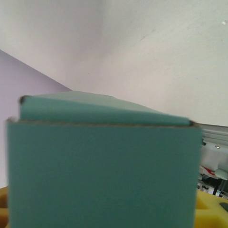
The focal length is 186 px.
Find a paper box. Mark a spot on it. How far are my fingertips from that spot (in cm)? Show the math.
Where the fingertips would meet: at (98, 184), depth ≈ 9.4 cm
Paper box: at (100, 171), depth ≈ 4.7 cm
Ahead = object depth − fingertip depth = 4.7 − 9.4 = -4.7 cm
Right of the fingertips ≈ 0.0 cm
Down from the fingertips ≈ -2.1 cm
Total distance = √(ahead² + right² + down²) = √((-4.7)² + 0.0² + (-2.1)²) = 5.1 cm
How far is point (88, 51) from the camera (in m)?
0.274
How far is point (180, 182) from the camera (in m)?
0.048
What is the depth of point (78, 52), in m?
0.298
